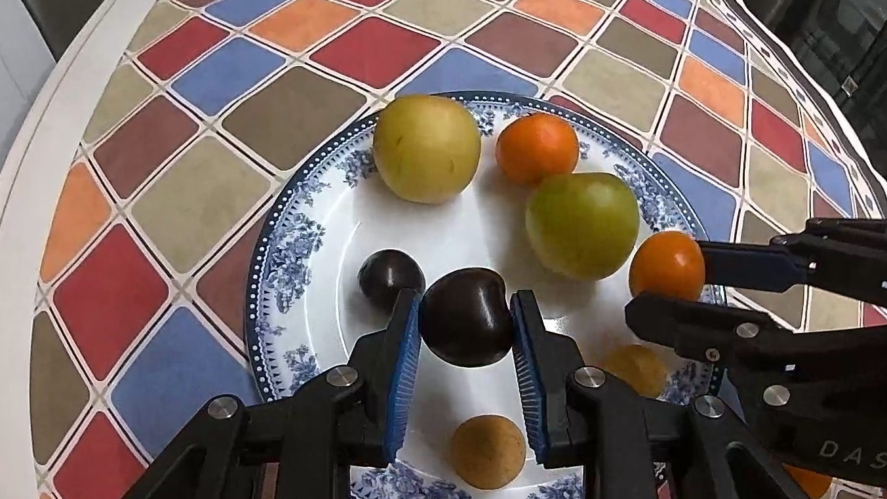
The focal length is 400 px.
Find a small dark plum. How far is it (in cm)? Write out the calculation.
Position in the image: (388, 275)
Opposite edges: (364, 295), (415, 261)
Apparent size = √((415 − 364)² + (295 − 261)²) = 61 px
True size ≈ 2.4 cm
Distance from the camera = focal length × true size / apparent size = 400 × 2.4 / 61 = 15.7 cm
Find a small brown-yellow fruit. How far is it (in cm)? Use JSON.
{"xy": [489, 451], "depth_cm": 11.3}
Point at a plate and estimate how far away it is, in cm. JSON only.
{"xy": [280, 279], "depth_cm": 15.1}
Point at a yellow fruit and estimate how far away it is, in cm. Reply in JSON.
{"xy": [425, 147], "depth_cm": 15.7}
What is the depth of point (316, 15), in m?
0.275
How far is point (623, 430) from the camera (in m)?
0.060
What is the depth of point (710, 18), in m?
0.378
